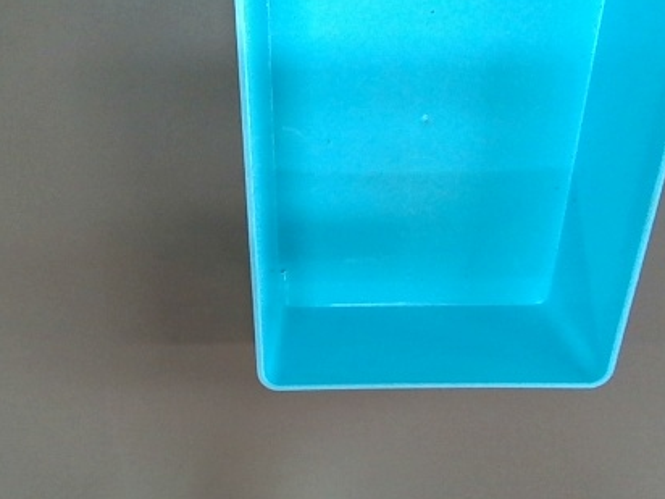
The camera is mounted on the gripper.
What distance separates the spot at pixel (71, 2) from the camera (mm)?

The distance between the lens and the spot at pixel (71, 2) is 412 millimetres.

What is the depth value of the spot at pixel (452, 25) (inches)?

The camera is separated from the spot at pixel (452, 25) by 16.9 inches.

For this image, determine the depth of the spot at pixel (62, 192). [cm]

The spot at pixel (62, 192) is at a depth of 46.3 centimetres.

